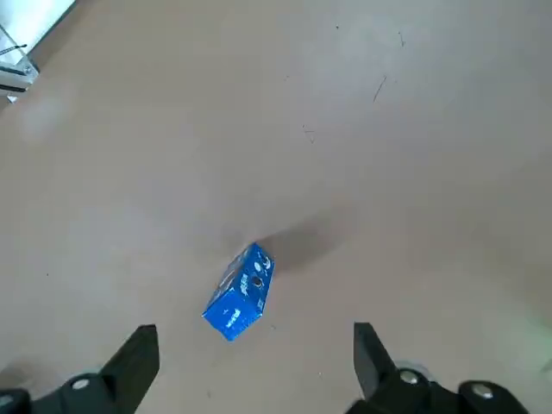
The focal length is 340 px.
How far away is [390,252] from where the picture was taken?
0.568 meters

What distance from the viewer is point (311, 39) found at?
513 millimetres

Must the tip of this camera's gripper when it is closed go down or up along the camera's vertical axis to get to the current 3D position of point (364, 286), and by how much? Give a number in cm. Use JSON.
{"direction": "down", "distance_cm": 8.3}

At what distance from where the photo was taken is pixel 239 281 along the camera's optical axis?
442mm

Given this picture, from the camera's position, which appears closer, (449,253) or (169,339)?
(449,253)

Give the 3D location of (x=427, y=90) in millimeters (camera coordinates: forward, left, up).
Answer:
(509, -230, 182)

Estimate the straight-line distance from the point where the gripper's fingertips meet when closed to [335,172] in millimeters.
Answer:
425

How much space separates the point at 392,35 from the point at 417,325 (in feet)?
1.584

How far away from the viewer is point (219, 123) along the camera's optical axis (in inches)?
21.91

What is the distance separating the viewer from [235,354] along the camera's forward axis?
645 mm

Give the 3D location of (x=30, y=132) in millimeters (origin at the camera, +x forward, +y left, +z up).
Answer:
(599, 446, 138)

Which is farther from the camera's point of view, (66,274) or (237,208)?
(66,274)

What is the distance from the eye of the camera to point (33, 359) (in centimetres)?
70.4

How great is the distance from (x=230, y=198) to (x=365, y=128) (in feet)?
0.828

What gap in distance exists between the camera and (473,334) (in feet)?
1.904

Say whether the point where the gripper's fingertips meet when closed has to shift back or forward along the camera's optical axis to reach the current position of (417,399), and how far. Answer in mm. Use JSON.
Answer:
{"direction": "back", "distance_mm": 69}

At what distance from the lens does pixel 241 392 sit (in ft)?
2.167

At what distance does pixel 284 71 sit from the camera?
1.731 ft

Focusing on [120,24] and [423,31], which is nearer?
[423,31]

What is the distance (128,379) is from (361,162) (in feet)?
1.604

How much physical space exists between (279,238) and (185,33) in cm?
37.1

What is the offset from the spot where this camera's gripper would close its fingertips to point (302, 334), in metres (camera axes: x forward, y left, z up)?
(0.463, -0.055, -0.179)

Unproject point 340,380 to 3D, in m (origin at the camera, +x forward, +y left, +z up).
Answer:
(0.630, -0.120, -0.327)

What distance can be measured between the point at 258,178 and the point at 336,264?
20.2cm

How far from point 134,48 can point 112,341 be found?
0.558 m

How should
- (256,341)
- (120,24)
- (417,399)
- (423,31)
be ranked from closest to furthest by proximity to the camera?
1. (417,399)
2. (423,31)
3. (120,24)
4. (256,341)

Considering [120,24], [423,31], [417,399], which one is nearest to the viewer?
[417,399]
